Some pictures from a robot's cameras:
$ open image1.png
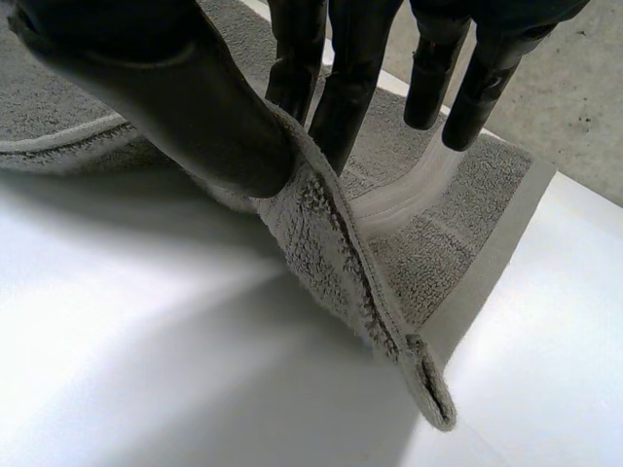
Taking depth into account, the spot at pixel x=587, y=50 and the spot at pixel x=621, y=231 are 25.4 centimeters apart.
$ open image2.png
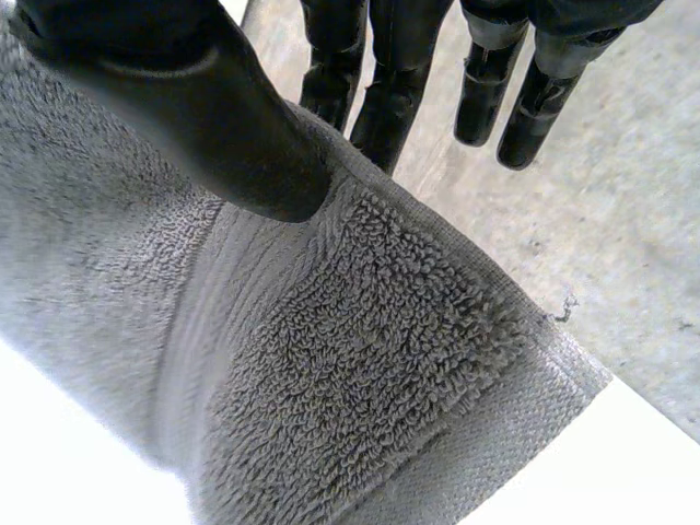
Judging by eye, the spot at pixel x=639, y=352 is 56.3 centimeters from the camera.
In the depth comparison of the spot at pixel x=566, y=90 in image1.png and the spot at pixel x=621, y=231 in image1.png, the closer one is the spot at pixel x=621, y=231 in image1.png.
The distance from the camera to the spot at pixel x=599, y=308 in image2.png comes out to 58.6 centimeters.
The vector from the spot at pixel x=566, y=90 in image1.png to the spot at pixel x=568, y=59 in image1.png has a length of 4.2 centimeters.
